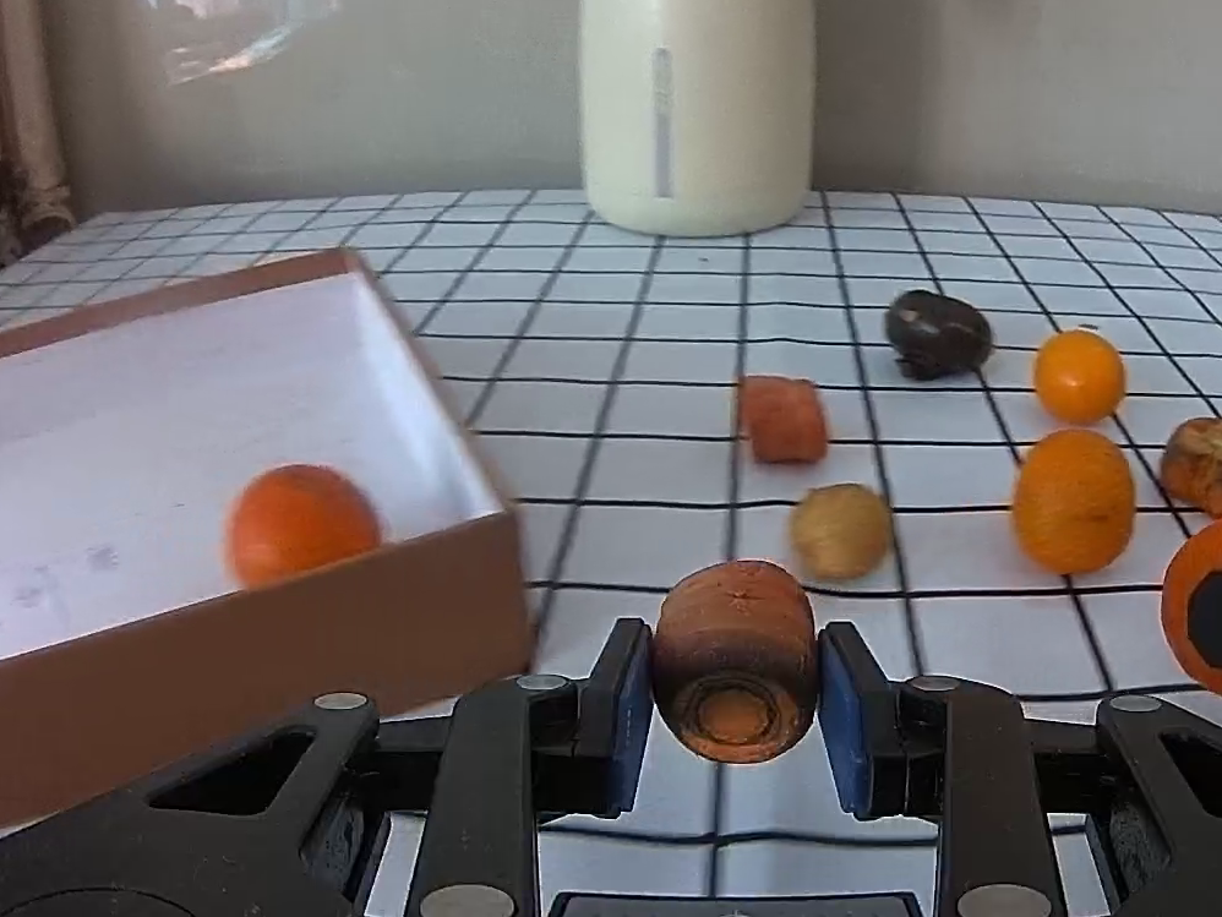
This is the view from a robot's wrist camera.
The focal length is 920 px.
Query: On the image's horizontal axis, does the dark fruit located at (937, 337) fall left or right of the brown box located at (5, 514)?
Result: Right.
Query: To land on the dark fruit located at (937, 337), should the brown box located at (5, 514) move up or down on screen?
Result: Up.
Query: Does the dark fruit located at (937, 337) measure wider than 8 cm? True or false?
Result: False.
